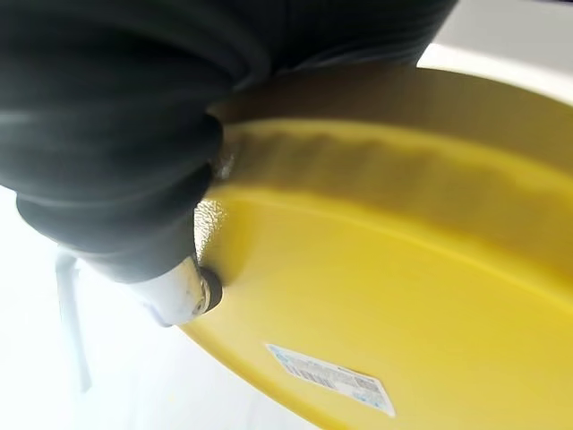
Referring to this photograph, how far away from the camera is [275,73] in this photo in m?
0.077

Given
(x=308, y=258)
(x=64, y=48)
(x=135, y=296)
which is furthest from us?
(x=308, y=258)

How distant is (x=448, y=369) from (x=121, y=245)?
0.620ft

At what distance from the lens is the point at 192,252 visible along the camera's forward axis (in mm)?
96

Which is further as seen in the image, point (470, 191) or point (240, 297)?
point (240, 297)

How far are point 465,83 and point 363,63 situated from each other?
24 millimetres

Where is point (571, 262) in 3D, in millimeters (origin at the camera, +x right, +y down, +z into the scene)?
(52, 5, 48)

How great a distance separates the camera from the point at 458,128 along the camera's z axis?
6.1cm

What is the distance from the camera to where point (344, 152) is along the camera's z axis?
0.226 feet

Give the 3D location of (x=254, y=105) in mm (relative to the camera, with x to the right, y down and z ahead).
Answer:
(-5, -34, 77)

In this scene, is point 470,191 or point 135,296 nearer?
point 470,191

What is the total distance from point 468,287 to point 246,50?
0.399 ft

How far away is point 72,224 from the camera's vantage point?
67 mm

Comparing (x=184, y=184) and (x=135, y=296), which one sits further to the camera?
(x=135, y=296)

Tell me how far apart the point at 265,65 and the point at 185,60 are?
0.88 inches

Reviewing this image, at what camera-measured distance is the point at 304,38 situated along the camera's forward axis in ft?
0.227

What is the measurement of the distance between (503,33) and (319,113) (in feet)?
0.661

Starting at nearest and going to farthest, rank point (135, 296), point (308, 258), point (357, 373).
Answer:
point (135, 296)
point (308, 258)
point (357, 373)

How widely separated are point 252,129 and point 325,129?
19 millimetres

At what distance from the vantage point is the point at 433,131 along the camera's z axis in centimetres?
6.3

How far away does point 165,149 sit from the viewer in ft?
0.197

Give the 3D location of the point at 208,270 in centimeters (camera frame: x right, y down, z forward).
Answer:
(-3.9, 2.3, 16.4)

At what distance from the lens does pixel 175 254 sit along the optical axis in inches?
3.42
